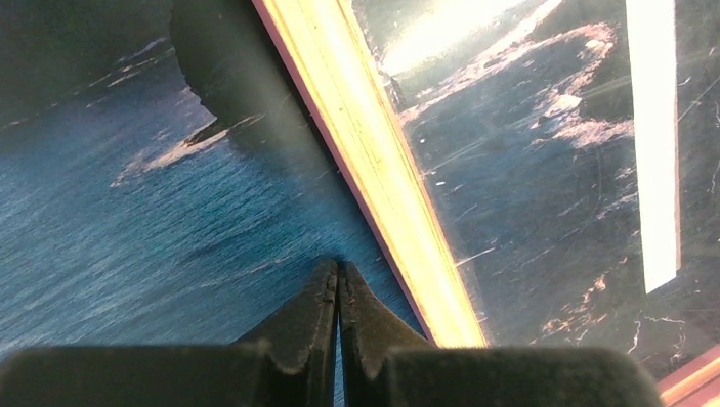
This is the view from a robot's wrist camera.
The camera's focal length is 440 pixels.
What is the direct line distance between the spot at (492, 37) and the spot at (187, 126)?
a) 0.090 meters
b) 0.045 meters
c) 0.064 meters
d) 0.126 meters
a)
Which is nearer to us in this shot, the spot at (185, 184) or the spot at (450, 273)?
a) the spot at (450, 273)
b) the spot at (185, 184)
b)
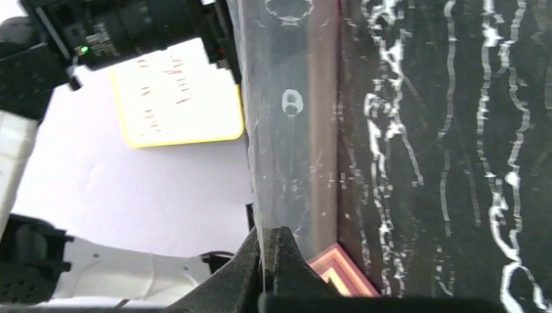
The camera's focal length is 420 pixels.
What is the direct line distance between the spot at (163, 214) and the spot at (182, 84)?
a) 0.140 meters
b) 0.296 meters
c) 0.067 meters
b)
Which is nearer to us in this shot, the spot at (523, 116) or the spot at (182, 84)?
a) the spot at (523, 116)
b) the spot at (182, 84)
a)
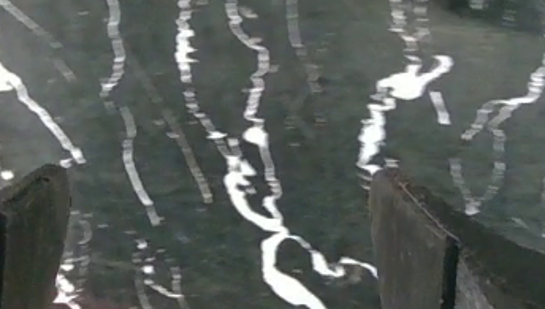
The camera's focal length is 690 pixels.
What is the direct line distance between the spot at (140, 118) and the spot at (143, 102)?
0.007 meters
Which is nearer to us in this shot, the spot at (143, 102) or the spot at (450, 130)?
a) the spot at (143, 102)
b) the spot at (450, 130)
b)
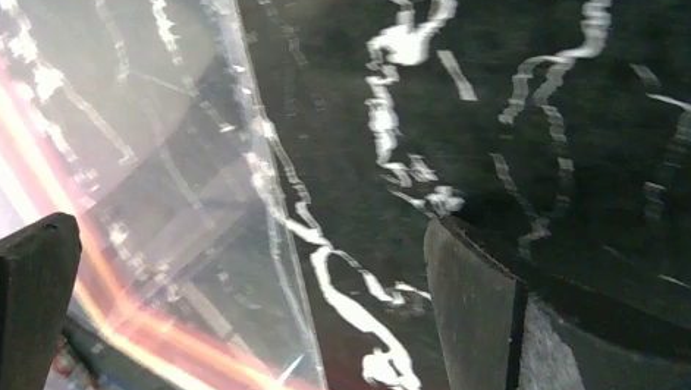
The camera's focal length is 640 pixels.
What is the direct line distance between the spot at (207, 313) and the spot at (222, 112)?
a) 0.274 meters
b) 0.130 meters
b)
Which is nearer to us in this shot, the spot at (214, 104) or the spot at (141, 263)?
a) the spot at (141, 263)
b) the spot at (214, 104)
b)
